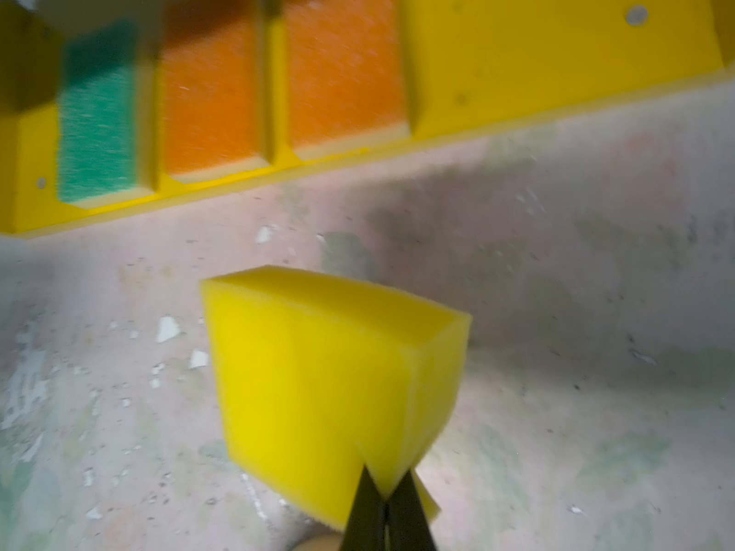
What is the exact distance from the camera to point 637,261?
15.2 centimetres

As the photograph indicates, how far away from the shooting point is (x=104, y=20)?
27.2 cm

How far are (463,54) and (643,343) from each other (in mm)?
172

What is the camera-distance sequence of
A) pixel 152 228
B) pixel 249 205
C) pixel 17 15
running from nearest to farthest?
pixel 249 205, pixel 152 228, pixel 17 15

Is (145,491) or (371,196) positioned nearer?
(371,196)

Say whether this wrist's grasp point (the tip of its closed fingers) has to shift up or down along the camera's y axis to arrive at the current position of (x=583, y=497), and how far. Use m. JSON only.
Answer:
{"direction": "down", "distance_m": 0.051}

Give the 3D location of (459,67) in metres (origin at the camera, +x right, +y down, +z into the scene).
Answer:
(0.053, -0.109, 0.176)

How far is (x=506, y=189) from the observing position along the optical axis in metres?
0.17

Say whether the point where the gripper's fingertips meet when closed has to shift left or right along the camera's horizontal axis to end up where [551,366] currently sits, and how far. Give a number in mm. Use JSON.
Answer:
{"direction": "right", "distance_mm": 94}

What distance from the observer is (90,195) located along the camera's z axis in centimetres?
23.4

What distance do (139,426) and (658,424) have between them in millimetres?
327

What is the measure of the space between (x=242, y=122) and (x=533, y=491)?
0.26 meters

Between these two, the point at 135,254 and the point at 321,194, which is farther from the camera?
the point at 135,254

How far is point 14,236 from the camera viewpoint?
0.29 meters

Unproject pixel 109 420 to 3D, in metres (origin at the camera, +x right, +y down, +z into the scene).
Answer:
(-0.197, 0.104, 0.244)

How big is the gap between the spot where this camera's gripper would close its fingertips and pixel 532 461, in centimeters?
11.1

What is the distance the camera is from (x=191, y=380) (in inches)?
8.87

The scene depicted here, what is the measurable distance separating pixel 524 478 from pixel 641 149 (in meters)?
0.17

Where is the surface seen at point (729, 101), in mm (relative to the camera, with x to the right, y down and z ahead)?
(180, -81, 148)

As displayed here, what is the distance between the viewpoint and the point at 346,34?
0.582ft

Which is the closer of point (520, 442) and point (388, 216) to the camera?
point (520, 442)

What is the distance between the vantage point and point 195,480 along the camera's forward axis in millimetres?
215

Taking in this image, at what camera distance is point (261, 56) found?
0.669 feet

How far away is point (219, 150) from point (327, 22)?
0.09 meters

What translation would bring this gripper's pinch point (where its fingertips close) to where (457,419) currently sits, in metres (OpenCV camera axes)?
(0.047, 0.021, 0.077)

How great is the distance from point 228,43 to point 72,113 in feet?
0.44

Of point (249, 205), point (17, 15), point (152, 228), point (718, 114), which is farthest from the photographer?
point (17, 15)
